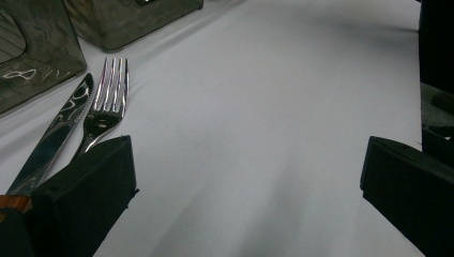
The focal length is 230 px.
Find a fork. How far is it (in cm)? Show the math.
Pixel: (107, 101)
Edges: (91, 106), (122, 117)
Span in pixels = √((122 - 91)² + (117 - 106)²) = 33 px
Actual span ≈ 2.5 cm
Distance from the camera = focal length · actual span / span in pixels = 230 · 2.5 / 33 = 17.4 cm
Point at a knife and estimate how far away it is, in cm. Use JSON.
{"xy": [53, 139], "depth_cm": 14.2}
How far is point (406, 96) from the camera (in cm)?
23.2
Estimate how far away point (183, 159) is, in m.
0.150
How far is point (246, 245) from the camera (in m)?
0.122
